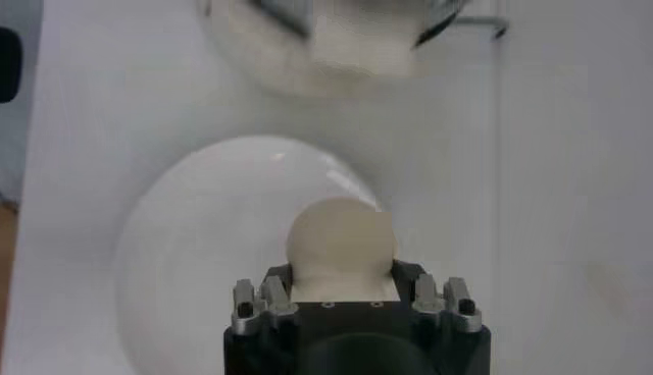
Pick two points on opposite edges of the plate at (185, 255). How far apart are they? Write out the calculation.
Real size: about 28.3 cm
Opposite edges: (125, 348), (308, 147)
Size in the image = sqrt((308 - 125)^2 + (348 - 147)^2) = 272 px
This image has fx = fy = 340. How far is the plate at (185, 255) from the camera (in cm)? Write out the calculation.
Depth = focal length * real size / size in the image = 340 * 28.3 / 272 = 35.4 cm
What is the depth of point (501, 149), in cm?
51.3
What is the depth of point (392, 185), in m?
0.456
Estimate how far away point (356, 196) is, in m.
0.414
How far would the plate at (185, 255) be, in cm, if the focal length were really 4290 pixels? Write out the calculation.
Depth = focal length * real size / size in the image = 4290 * 28.3 / 272 = 446.3 cm
